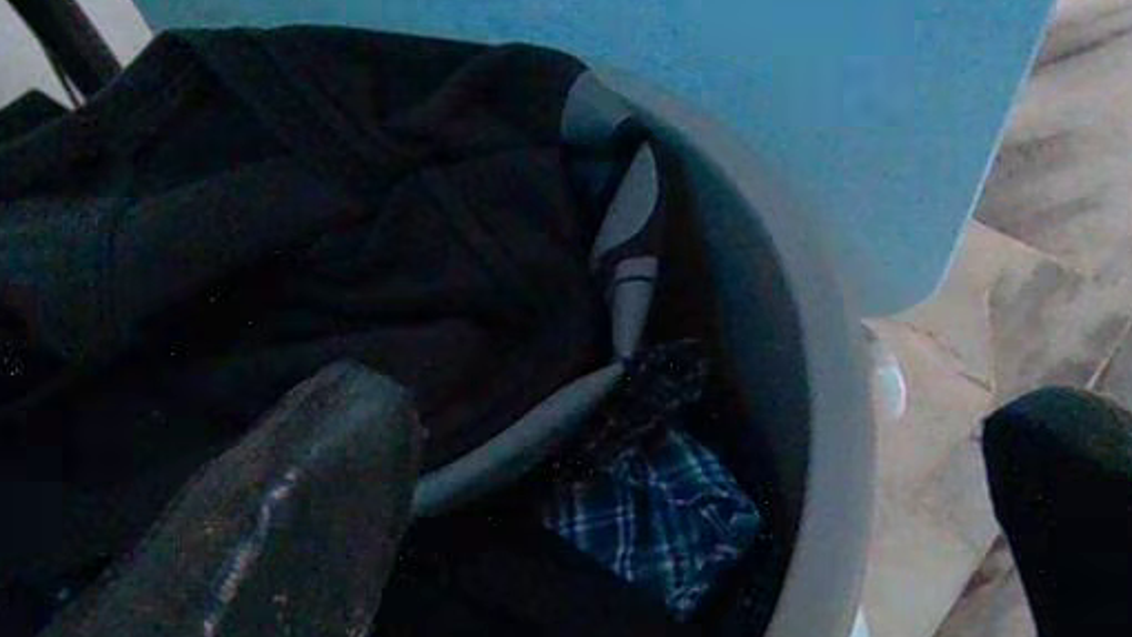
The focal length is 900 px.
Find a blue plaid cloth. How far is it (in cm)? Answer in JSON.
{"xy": [662, 518], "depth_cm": 26.2}
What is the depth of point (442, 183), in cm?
26.6
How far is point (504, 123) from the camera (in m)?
0.280
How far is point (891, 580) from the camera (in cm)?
77.7
